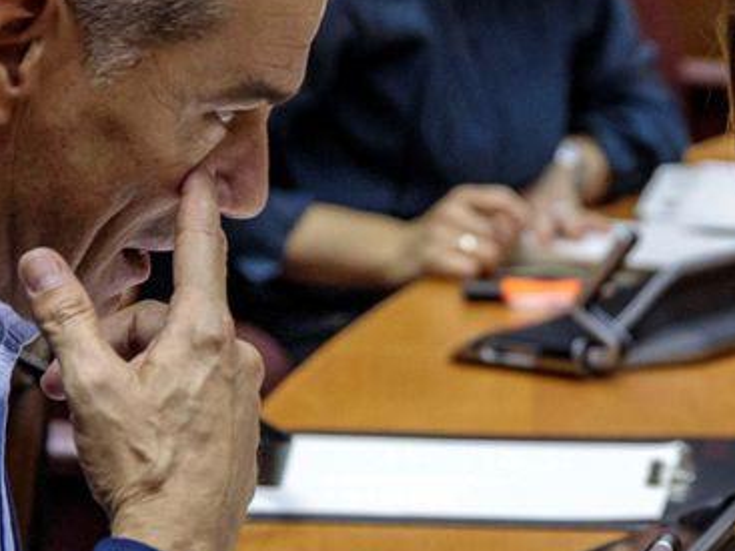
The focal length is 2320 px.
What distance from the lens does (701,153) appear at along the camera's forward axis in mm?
3327

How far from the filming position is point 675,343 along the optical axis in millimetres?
2385

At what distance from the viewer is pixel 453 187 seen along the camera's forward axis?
2997mm

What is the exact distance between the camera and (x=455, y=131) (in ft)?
9.80

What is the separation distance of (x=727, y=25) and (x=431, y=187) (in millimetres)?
1717

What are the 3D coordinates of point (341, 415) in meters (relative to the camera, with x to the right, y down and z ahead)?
(-0.02, 0.13, 2.22)

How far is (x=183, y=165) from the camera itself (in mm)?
1178

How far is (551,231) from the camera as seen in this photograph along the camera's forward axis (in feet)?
9.28

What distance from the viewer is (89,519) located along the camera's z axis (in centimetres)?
247

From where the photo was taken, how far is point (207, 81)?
45.5 inches

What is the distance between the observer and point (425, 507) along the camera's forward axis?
1975 mm

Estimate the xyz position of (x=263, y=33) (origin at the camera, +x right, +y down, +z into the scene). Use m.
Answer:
(-0.05, -0.12, 1.16)

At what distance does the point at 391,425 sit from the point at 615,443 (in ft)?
0.73

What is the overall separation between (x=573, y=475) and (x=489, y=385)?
0.30m

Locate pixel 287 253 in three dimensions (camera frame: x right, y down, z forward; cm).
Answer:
(-10, -3, 282)
